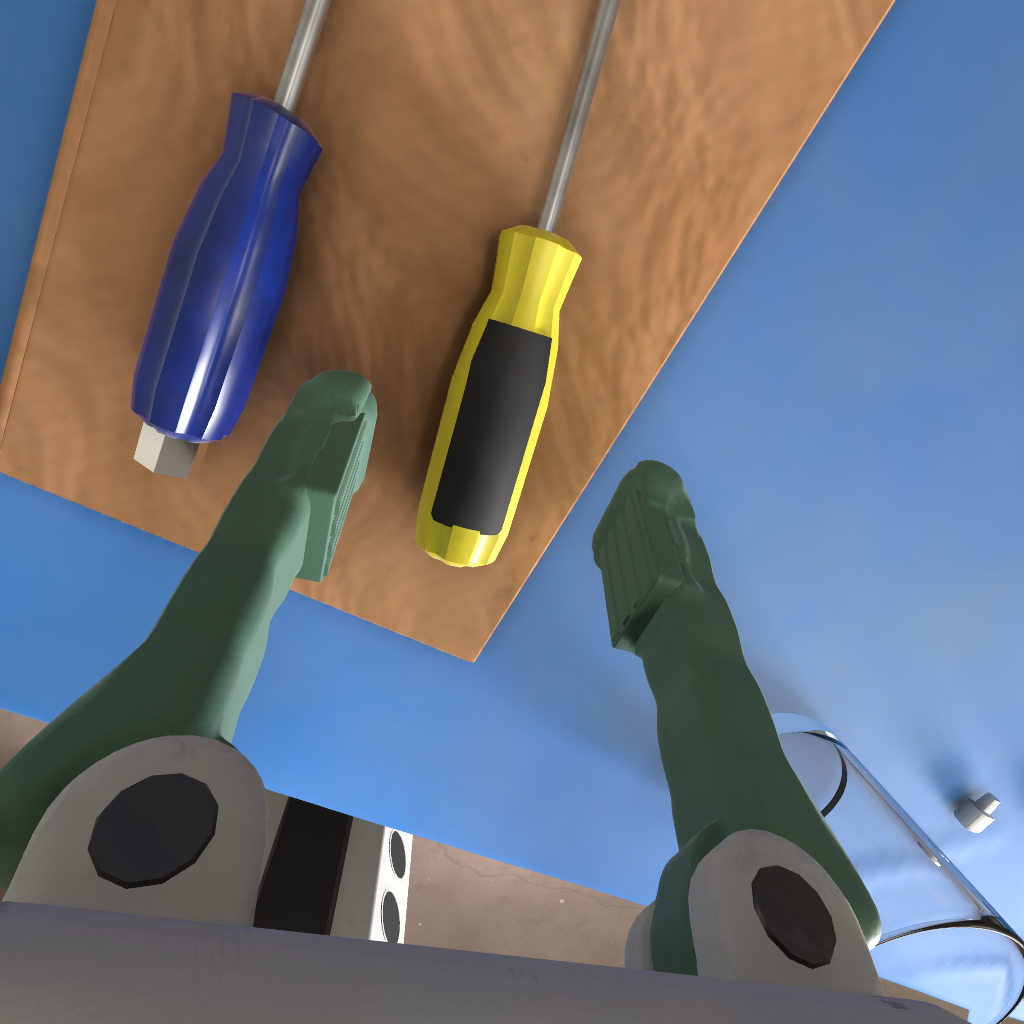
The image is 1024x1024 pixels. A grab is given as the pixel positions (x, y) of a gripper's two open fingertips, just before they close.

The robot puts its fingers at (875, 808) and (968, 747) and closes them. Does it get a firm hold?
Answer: No

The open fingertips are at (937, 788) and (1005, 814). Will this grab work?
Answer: Yes

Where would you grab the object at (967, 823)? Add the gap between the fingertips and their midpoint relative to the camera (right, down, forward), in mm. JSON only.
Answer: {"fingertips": [[925, 830], [1017, 772]], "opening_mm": 51, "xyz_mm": [227, 144, 281]}

